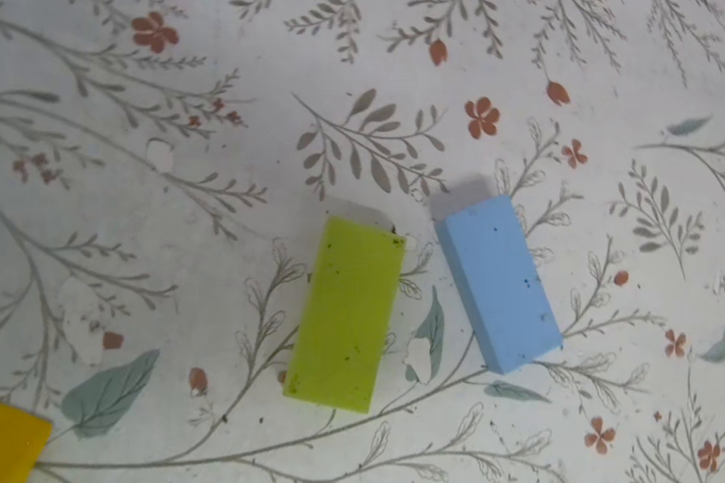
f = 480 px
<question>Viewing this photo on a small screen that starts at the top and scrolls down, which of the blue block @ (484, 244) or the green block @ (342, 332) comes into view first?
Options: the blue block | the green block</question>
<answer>the blue block</answer>
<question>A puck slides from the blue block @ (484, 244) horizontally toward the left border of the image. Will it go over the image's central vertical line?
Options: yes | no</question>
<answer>yes</answer>
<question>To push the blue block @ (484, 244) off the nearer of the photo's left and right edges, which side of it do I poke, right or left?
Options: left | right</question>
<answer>left</answer>
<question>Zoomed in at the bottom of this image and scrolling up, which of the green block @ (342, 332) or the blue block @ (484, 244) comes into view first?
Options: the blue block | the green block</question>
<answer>the green block</answer>
